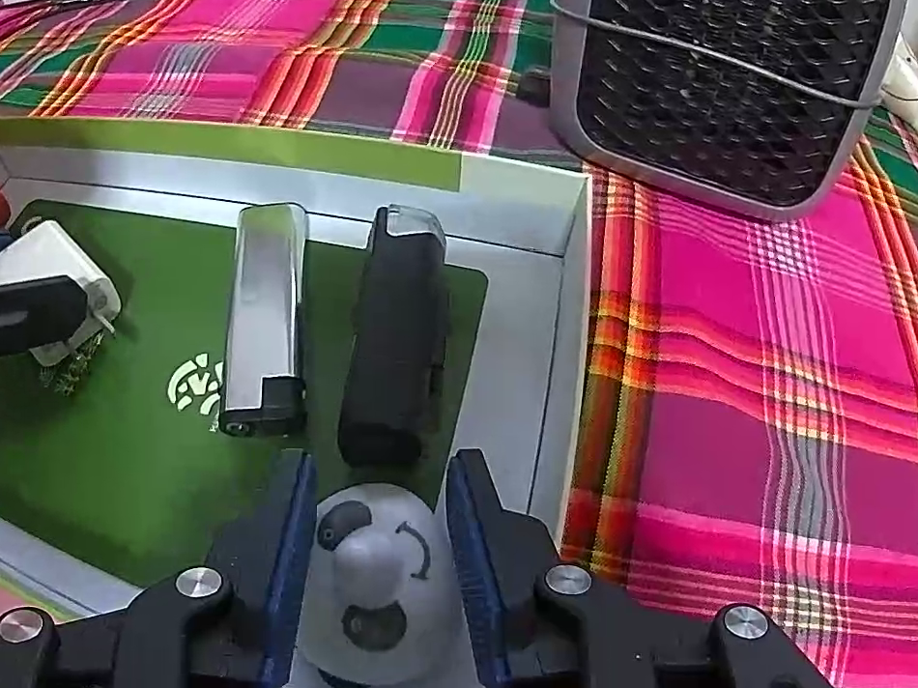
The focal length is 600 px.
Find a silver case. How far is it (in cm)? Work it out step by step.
Location: (269, 307)
Edge pixels: (228, 317), (301, 321)
Size in pixels = √((301 − 228)² + (321 − 317)²) = 73 px
True size ≈ 2.1 cm
Depth = focal length × true size / size in pixels = 600 × 2.1 / 73 = 17.3 cm
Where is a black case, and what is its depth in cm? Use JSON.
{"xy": [394, 336], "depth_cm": 13.7}
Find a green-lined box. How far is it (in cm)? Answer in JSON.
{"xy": [224, 174], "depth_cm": 19.3}
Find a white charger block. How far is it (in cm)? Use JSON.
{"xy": [41, 260], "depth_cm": 16.6}
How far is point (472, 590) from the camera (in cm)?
9.0
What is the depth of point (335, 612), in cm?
10.9
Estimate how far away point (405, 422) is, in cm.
12.5
